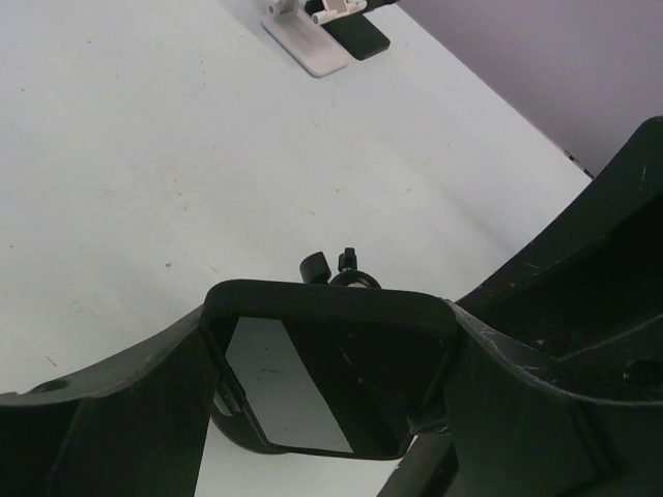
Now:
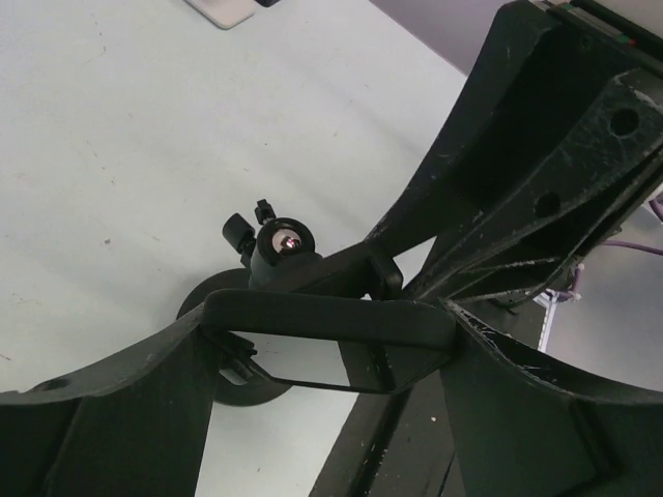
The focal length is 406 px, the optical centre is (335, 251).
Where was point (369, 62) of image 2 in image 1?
[454, 122]
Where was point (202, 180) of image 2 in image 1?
[268, 218]
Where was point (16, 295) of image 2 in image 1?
[76, 303]
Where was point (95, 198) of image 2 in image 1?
[166, 221]
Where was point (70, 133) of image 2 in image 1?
[158, 157]
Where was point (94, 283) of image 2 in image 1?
[147, 303]
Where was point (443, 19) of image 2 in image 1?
[538, 86]
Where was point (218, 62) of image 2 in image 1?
[304, 107]
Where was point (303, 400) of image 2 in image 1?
[328, 467]
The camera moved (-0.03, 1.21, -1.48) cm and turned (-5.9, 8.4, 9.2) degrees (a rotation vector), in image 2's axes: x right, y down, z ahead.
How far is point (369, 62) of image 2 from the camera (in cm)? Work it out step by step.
Match in image 1: (454, 122)
Lens distortion: small
With the camera's turn undone = (454, 122) rotated by (5.9, -8.4, -9.2) degrees = (370, 66)
Disparity in y = 66 − 62 = 4 px, too small to triangulate
Depth by eye ≈ 55.1 cm
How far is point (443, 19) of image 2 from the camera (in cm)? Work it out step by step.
Match in image 1: (538, 86)
Lens distortion: small
With the camera's turn undone = (538, 86) rotated by (5.9, -8.4, -9.2) degrees = (445, 20)
Disparity in x = 445 − 443 = 2 px, too small to triangulate
Depth by eye ≈ 64.7 cm
